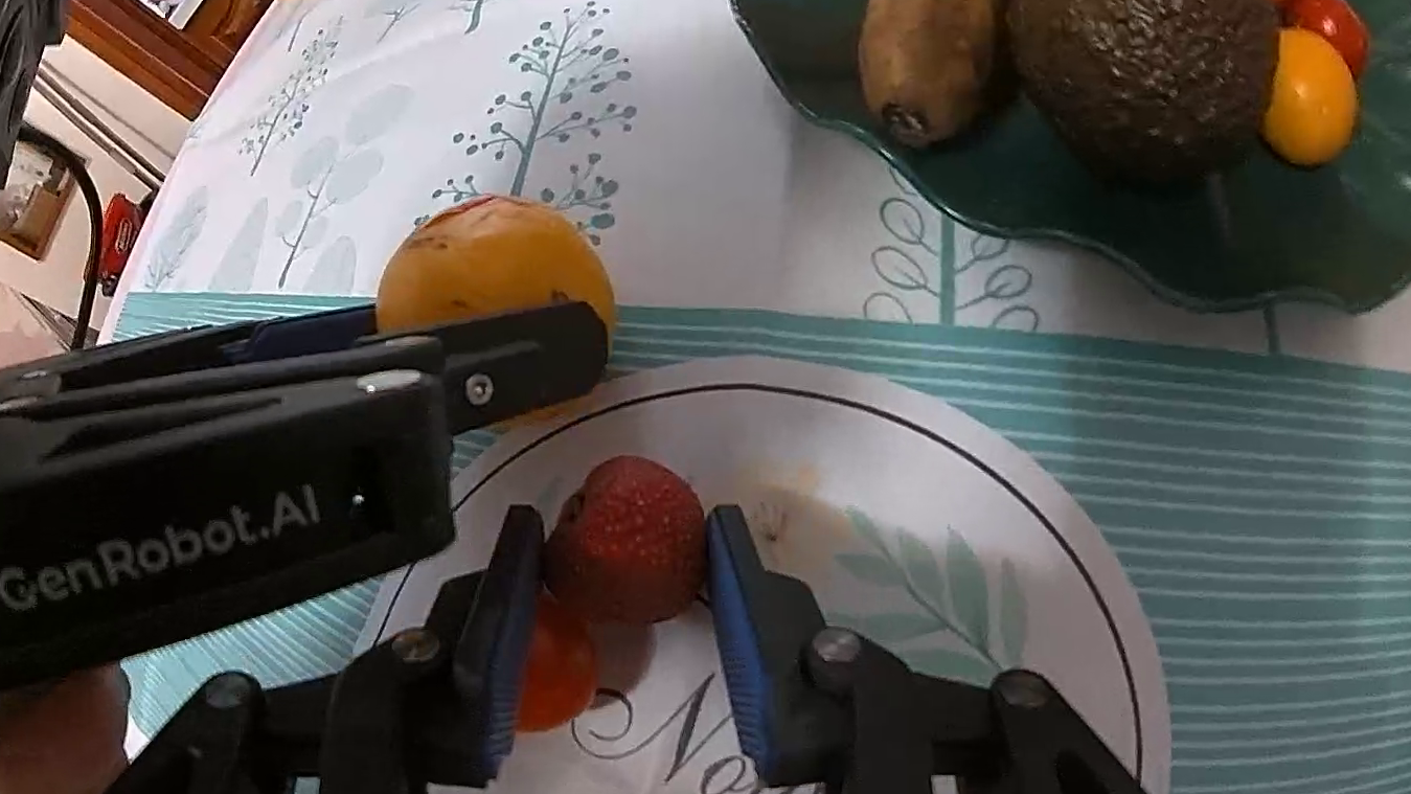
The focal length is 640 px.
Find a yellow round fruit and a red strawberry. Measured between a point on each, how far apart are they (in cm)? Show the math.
Yellow round fruit: at (495, 253), depth: about 11.9 cm
Red strawberry: at (622, 550), depth: about 10.7 cm
Offset across the image: about 5.8 cm
Depth offset = 11.9 - 10.7 = 1.2 cm
Distance = sqrt(offset across the image^2 + depth offset^2) = sqrt(5.8^2 + 1.2^2) = 5.9 cm
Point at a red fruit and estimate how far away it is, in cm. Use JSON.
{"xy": [559, 682], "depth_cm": 11.2}
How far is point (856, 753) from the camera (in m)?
0.056
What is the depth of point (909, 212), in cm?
13.5
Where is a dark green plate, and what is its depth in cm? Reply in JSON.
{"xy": [803, 12], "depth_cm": 14.5}
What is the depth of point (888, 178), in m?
0.141
